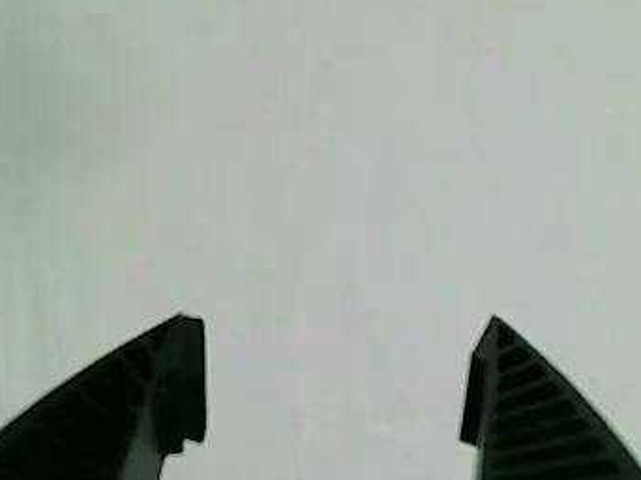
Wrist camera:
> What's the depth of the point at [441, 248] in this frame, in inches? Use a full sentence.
In camera coordinates, the point at [441, 248] has a depth of 9.3 in.
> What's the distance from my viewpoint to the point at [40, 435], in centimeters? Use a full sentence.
The point at [40, 435] has a depth from the camera of 10.0 cm.
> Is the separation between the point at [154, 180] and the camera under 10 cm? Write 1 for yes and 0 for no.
0
